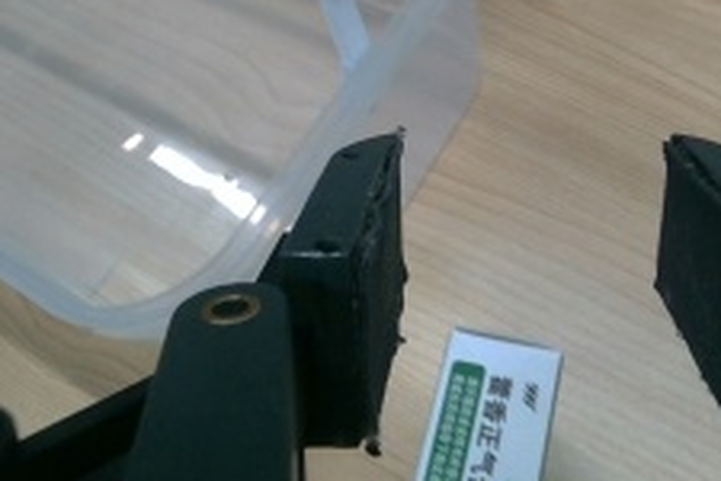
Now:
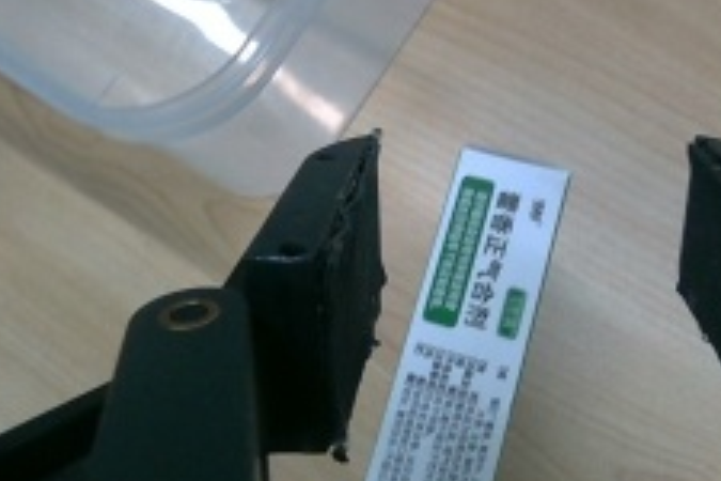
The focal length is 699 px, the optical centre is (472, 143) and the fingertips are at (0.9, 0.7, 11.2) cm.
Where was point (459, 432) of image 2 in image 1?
out of view
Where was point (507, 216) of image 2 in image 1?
[500, 403]
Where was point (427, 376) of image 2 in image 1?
out of view
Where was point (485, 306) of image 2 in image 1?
out of view
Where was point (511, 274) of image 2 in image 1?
[506, 467]
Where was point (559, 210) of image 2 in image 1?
[553, 394]
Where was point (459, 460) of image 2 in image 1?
out of view
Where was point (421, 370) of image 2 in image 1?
out of view
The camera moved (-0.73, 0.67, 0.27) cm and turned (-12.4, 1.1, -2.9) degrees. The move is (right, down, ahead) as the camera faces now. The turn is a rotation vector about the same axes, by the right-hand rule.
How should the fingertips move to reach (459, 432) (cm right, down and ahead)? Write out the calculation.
In image 1: out of view, so can't triangulate
Estimated depth ≈ 15.4 cm
Right of the camera = (x - centre x) · depth / focal length = (459 - 472) · 15.4 / 699 = -0.3 cm
Down from the camera = (y - centre y) · depth / focal length = (432 - 143) · 15.4 / 699 = 6.4 cm
Offset = (right, down, depth) - fingertips = (-0.3, 6.4, 15.4) - (0.9, 0.7, 11.2) = (-1.2, 5.7, 4.2) cm
Between the fingers? no
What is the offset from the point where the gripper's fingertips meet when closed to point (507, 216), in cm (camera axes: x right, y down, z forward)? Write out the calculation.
In image 1: (500, 403)
Lens distortion: small
With the camera's turn undone = (500, 403) rotated by (12.4, -1.1, 2.9) degrees = (477, 242)
Parallax in x = 477 - 507 = -30 px
Pixels from centre = 477 - 472 = 5 px
Depth = (focal length · move right - pixels from centre · move ahead) / parallax = (699 · (-0.73) - 5 · 0.27) / (-30) = (-510.27 - 1.35) / (-30) = -511.62 / (-30) = 17.1 cm
Right of the camera = (x - centre x) · depth / focal length = (507 - 472) · 17.1 / 699 = 0.9 cm
Down from the camera = (y - centre y) · depth / focal length = (216 - 143) · 17.1 / 699 = 1.8 cm
Offset = (right, down, depth) - fingertips = (0.9, 1.8, 17.1) - (0.9, 0.7, 11.2) = (0.0, 1.1, 5.9) cm
Between the fingers? no
